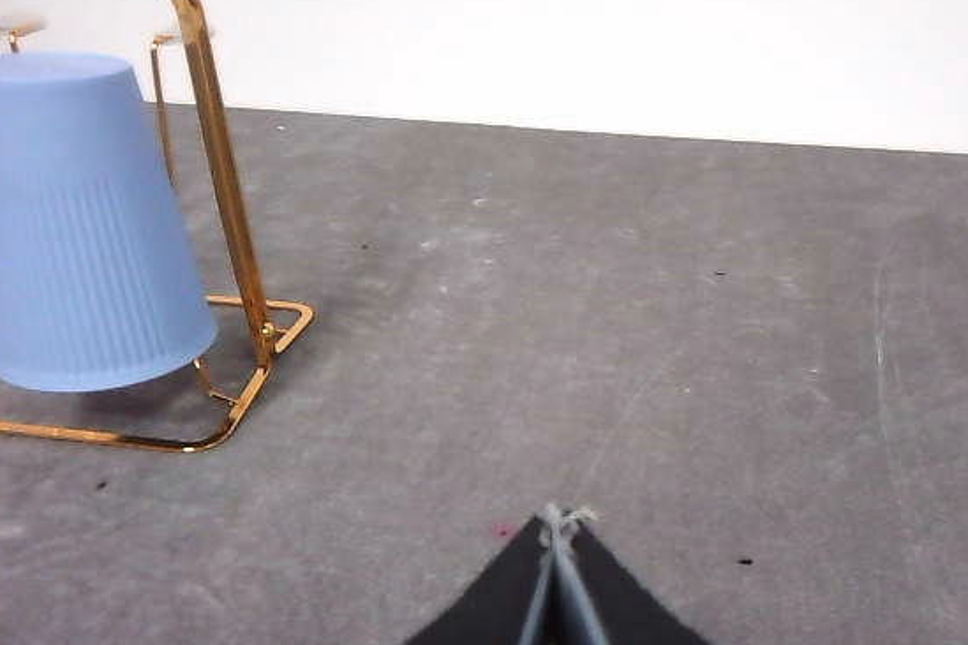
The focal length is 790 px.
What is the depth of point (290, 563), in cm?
28.1
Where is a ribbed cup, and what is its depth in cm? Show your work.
Position in the image: (96, 289)
Edges: (100, 55), (100, 388)
Size in the image = 388 - 55 = 333 px
Physical size ≈ 11.8 cm
Distance from the camera = focal length * physical size / size in the image = 790 * 11.8 / 333 = 28.0 cm
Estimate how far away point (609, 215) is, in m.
0.561
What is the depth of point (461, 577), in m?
0.278
